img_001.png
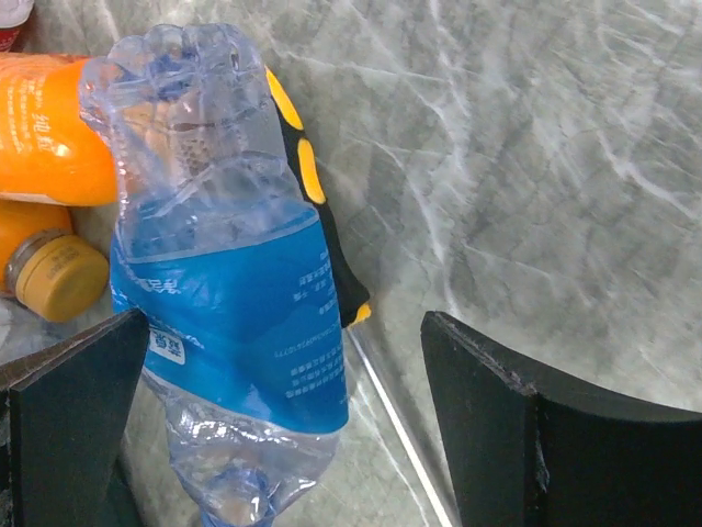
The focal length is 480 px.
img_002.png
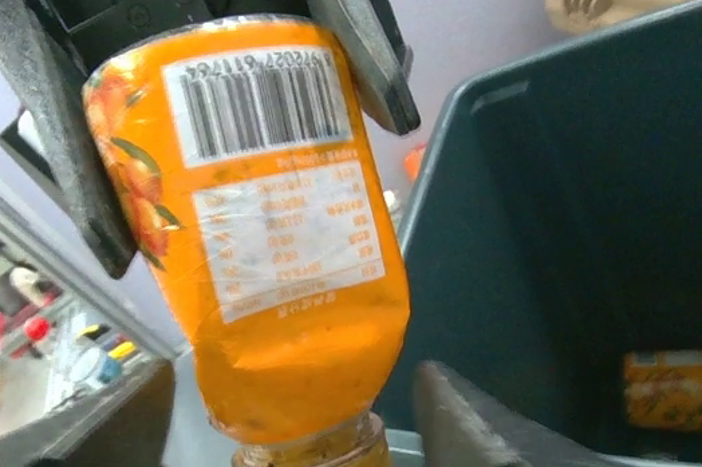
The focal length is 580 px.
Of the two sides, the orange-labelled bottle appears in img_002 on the left.
